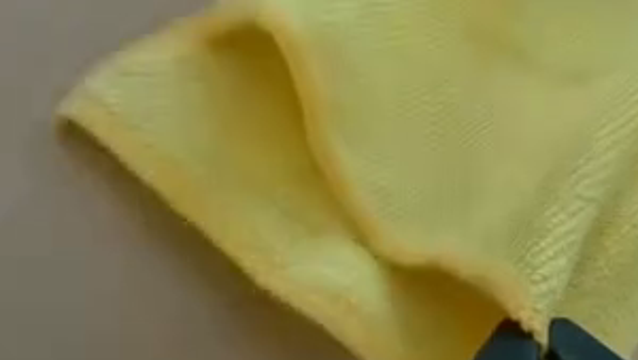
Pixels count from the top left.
Relative to the camera, is pixel x=430, y=41 nearer than pixel x=118, y=290? Nope.
How far off is pixel x=188, y=101 from pixel x=124, y=275? I need it in mm. Digits only. 41
does the camera sit more than 100 mm from pixel x=237, y=124 Yep.
Report the depth value at pixel x=239, y=182. I need it in mm. Digits only. 161
Work out how far pixel x=147, y=241 is from pixel x=430, y=41. I need it in mm. Digits only. 85
Distance of pixel x=237, y=124 relative to pixel x=239, y=182? I need it in mm. Digits only. 14
Compute the depth of pixel x=147, y=241 in camera coordinates. I need it in mm. Digits only. 156
Pixel x=188, y=101 — depth? I need it in mm. Digits only. 165
